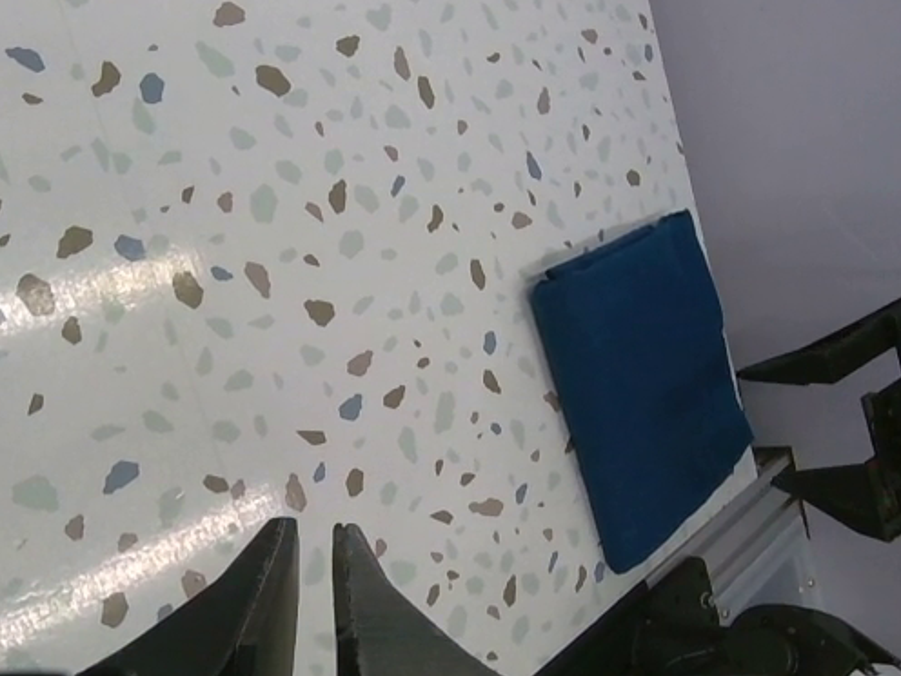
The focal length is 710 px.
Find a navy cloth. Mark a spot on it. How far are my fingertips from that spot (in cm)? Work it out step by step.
Where the fingertips would meet: at (314, 533), depth ≈ 14.8 cm
Navy cloth: at (629, 320), depth ≈ 50.8 cm
Forward = object depth - fingertip depth = 50.8 - 14.8 = 36.0 cm
Right of the fingertips ≈ 20.7 cm
Down from the fingertips ≈ -9.3 cm
Total distance = √(forward² + right² + down²) = √(36.0² + 20.7² + (-9.3)²) = 42.6 cm
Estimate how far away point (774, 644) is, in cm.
42.8
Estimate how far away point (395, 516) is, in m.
0.418
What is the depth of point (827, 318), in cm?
62.3
